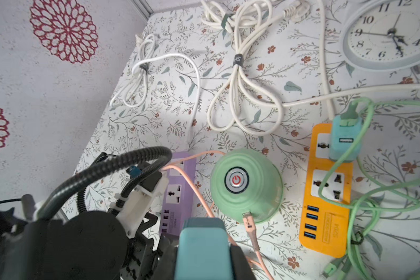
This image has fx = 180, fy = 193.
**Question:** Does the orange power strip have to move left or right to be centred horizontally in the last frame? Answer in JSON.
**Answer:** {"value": "left"}

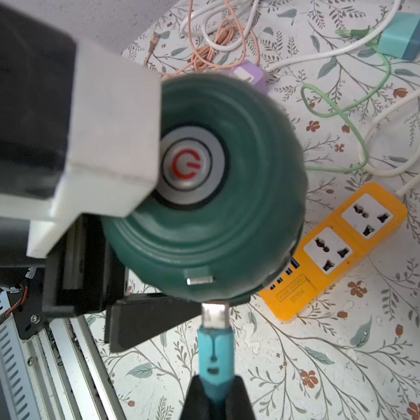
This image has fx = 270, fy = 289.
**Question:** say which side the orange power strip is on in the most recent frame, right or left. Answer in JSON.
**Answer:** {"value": "right"}

